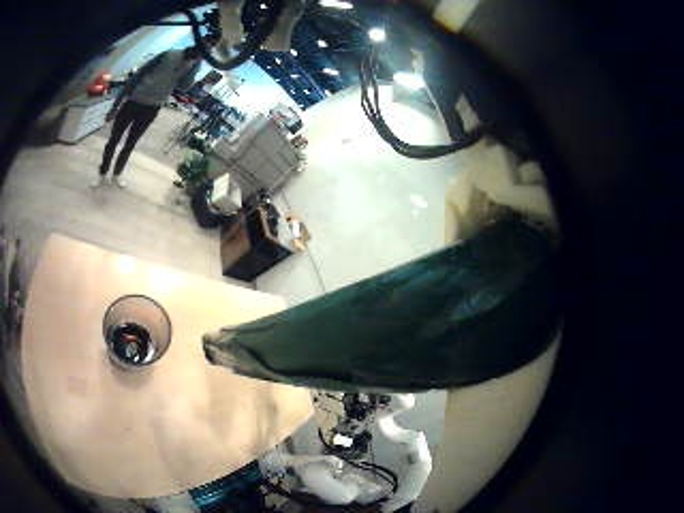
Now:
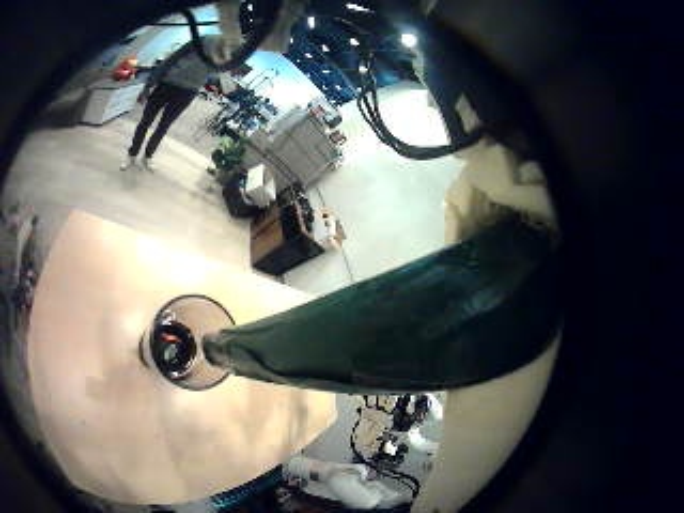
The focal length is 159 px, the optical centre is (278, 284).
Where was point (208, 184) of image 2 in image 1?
[176, 197]
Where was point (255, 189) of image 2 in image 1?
[221, 198]
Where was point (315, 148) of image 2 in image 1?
[278, 154]
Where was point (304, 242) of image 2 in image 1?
[271, 246]
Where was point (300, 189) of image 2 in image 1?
[265, 195]
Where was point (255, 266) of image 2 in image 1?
[226, 274]
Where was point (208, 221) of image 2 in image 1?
[177, 233]
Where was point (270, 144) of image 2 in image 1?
[233, 153]
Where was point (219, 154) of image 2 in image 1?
[184, 168]
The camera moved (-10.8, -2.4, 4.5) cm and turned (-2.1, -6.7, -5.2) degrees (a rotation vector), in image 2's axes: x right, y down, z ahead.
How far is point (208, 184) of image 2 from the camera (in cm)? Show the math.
Match in image 1: (176, 197)
Lens distortion: too large to triangulate
Depth by eye ~ 166.8 cm
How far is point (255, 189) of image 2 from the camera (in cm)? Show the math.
Match in image 1: (221, 198)
Lens distortion: too large to triangulate
Depth by eye ~ 150.4 cm
